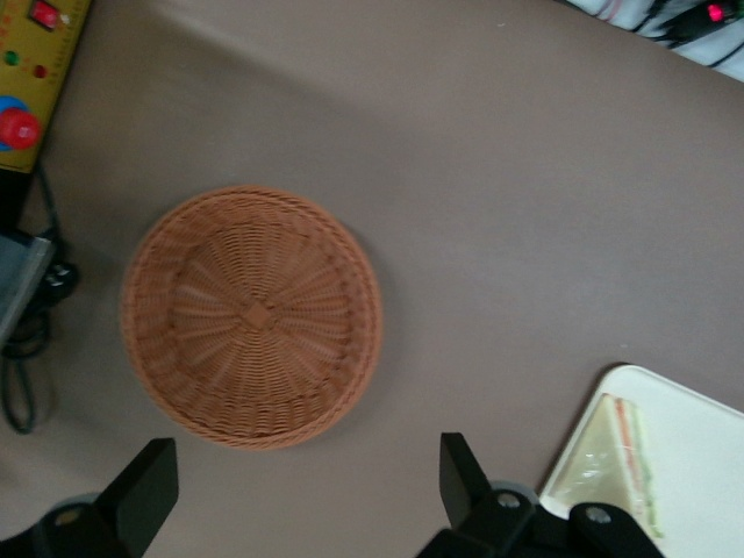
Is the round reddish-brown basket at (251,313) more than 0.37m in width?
no
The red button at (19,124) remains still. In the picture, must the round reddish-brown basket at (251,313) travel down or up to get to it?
up
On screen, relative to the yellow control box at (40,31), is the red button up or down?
down
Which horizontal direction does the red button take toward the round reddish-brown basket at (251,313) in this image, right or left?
right
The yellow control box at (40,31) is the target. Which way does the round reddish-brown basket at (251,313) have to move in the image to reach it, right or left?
left
